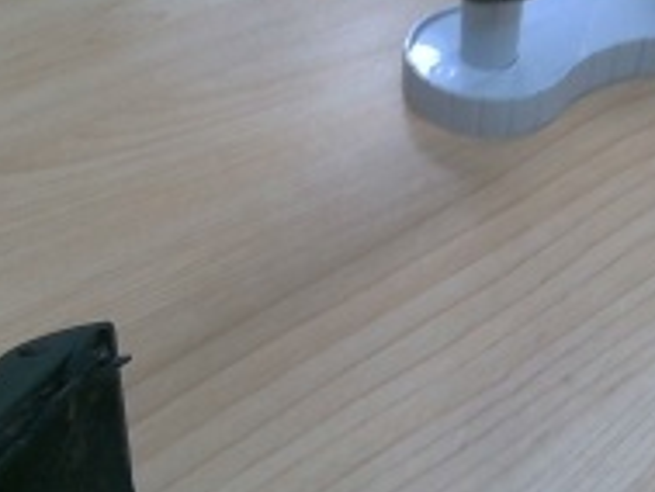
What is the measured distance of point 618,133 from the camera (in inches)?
9.76

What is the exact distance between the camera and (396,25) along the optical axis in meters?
0.30

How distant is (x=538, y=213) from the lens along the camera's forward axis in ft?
0.74

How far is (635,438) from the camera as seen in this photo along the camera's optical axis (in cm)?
17.4

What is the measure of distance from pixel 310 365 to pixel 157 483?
1.87 inches

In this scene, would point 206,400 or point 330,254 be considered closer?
point 206,400

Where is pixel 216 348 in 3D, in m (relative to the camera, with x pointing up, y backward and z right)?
(-0.028, -0.202, -0.029)

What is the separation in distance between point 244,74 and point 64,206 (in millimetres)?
82

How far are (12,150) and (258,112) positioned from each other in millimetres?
83

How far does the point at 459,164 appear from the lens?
0.797ft

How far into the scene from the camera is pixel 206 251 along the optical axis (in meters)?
0.23

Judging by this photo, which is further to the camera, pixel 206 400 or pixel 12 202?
pixel 12 202

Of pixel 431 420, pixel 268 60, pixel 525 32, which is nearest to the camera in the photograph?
pixel 431 420

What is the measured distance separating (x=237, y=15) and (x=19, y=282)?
0.14 meters

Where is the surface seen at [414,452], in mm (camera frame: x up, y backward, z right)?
(-50, -177, 21)

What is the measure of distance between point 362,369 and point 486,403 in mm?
33

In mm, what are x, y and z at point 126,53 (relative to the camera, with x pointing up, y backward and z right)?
(72, -296, -75)

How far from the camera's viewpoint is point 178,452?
0.18m

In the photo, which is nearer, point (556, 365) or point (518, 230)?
point (556, 365)

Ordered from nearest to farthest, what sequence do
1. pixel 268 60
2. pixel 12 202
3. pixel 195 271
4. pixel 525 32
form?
pixel 195 271 < pixel 12 202 < pixel 525 32 < pixel 268 60

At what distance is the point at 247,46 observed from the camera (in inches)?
11.56

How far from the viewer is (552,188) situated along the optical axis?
233mm

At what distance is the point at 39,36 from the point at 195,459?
0.20 metres
